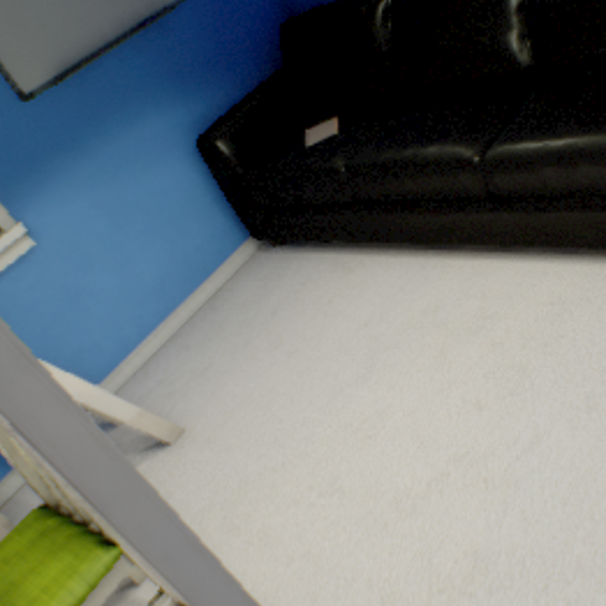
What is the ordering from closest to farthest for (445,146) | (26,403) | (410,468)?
(26,403)
(410,468)
(445,146)

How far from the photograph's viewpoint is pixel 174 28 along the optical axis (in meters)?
3.54

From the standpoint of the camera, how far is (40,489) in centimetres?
221

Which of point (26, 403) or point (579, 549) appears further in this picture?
point (579, 549)

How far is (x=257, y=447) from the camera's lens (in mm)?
2697

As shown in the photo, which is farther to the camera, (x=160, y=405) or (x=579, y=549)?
(x=160, y=405)

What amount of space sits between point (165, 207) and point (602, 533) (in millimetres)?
2494

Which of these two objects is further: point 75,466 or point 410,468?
point 410,468

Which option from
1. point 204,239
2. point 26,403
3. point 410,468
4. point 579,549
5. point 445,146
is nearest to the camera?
point 26,403

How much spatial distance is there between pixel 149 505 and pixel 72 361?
7.95 feet

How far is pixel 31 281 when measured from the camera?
321cm

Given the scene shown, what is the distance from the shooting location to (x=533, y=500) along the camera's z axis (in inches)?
76.8

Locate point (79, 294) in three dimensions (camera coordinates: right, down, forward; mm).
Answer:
(-942, -48, 3351)

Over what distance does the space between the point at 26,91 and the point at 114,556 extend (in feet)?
6.55

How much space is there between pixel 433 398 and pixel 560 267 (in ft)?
2.33

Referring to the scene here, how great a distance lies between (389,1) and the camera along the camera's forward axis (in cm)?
319

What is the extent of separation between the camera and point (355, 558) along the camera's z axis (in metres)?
2.11

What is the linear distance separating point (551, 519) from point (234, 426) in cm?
133

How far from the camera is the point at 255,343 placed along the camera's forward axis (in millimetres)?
3249

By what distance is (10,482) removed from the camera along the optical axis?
3231 millimetres

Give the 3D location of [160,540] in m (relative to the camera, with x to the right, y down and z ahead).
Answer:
(-0.19, 0.32, 1.08)

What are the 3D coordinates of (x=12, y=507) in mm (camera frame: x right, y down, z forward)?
(-1130, 803, 3168)

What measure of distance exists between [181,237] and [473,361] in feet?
5.68
